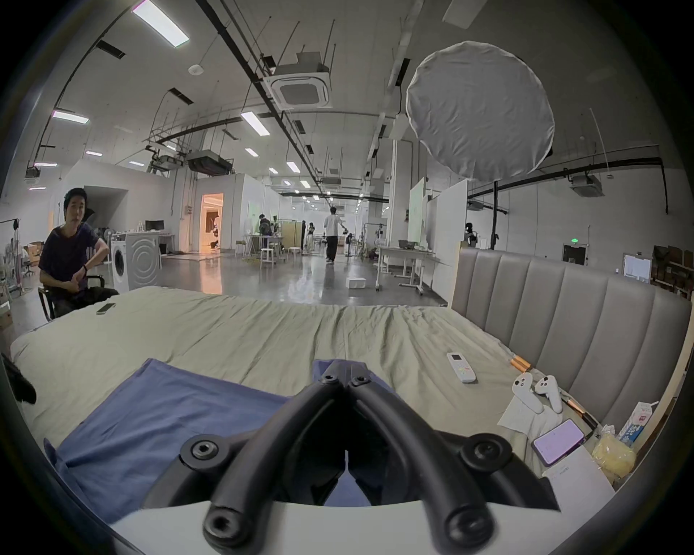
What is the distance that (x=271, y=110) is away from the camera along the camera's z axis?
323.0cm

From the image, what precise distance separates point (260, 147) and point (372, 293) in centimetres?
687.8

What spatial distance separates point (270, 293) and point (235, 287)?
699 millimetres

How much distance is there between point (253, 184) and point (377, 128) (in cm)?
478.1

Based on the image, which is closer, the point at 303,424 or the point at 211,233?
the point at 303,424

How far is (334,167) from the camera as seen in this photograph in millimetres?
7539

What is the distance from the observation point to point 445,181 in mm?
5992

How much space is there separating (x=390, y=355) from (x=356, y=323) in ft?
0.85

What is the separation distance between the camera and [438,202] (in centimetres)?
330.9

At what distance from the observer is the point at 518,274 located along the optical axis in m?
0.58

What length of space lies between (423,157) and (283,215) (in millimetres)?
5290

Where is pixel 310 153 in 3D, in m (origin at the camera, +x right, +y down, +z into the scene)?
(-1.442, -4.824, 6.972)

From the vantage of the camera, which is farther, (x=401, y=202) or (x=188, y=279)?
(x=401, y=202)

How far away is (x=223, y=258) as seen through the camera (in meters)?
5.56

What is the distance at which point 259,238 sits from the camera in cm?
615.1

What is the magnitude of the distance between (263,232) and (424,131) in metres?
6.10

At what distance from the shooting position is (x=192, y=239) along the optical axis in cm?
615.5

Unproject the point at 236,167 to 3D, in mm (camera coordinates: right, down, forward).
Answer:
(-4190, -4160, 6315)

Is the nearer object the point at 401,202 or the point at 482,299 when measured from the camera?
the point at 482,299

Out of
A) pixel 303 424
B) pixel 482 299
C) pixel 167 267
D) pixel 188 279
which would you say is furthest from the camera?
pixel 167 267

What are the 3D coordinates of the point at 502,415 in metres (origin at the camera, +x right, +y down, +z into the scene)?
(0.348, 0.309, 0.302)

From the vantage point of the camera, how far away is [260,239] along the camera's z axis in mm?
6002

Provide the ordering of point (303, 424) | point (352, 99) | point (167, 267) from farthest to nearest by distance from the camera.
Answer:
point (352, 99) → point (167, 267) → point (303, 424)
